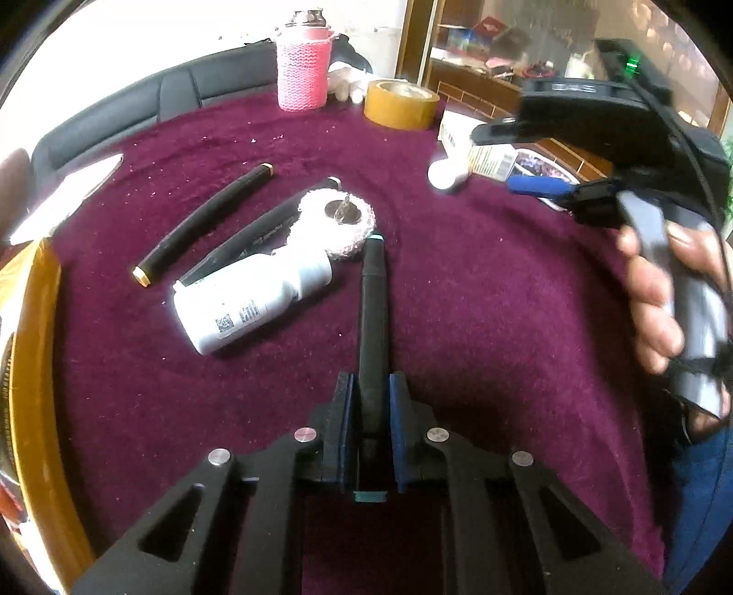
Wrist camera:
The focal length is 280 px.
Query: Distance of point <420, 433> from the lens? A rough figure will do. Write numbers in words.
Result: eight centimetres
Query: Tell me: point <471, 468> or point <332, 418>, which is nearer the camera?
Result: point <471, 468>
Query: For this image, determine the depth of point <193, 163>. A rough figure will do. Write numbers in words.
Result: twenty-three centimetres
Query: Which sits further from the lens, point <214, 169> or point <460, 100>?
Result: point <460, 100>
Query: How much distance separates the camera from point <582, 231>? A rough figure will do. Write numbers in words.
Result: twenty-four centimetres
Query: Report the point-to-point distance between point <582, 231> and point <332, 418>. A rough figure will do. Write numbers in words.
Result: thirty-two centimetres
